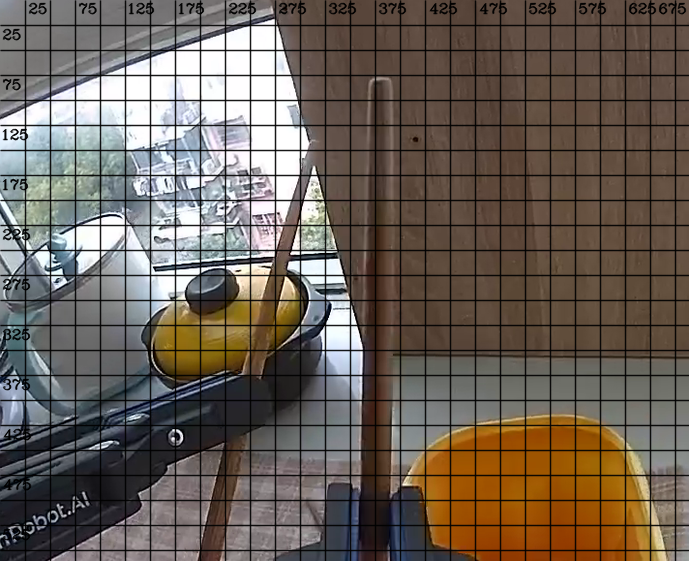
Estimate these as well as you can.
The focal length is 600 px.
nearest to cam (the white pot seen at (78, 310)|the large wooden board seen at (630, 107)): The large wooden board
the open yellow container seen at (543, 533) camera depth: 33.1 centimetres
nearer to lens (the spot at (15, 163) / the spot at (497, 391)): The spot at (497, 391)
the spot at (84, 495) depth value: 11.6 centimetres
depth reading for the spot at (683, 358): 46.0 centimetres
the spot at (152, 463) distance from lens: 15.2 centimetres
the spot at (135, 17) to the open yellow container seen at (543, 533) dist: 54.5 centimetres
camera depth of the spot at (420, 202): 47.9 centimetres
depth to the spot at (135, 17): 50.1 centimetres
